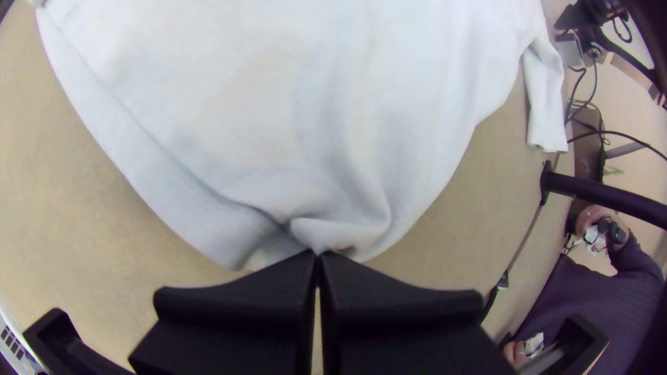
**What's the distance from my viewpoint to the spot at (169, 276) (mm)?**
110 mm.

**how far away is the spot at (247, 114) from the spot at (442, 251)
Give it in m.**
0.168 m.

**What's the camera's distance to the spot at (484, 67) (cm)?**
14.8 cm.

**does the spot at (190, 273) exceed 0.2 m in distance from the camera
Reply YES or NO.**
NO.

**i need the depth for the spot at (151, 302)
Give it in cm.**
10.8 cm.

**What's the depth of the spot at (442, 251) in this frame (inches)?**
6.6 in.

